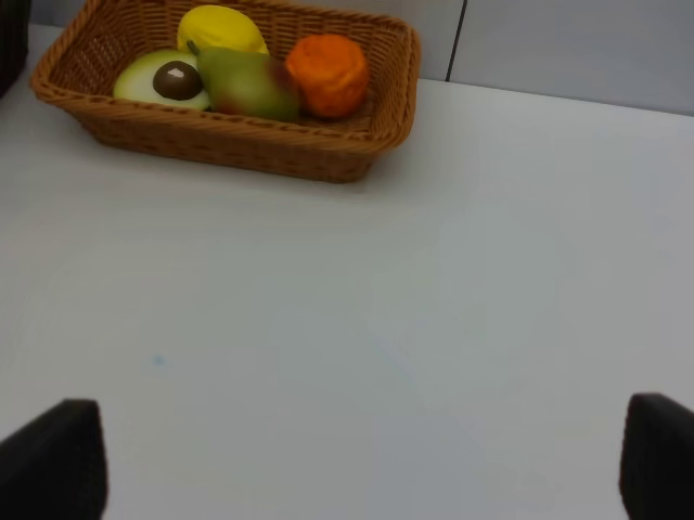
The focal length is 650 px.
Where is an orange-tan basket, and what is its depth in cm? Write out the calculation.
Pixel: (326, 152)
Opposite edges: (46, 52), (416, 107)
Apparent size = √((416 − 46)² + (107 − 52)²) = 374 px
Real size ≈ 29.7 cm
Depth = focal length × real size / apparent size = 650 × 29.7 / 374 = 51.6 cm
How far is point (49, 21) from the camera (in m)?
0.68
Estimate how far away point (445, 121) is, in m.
0.63
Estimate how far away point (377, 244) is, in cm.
51.0
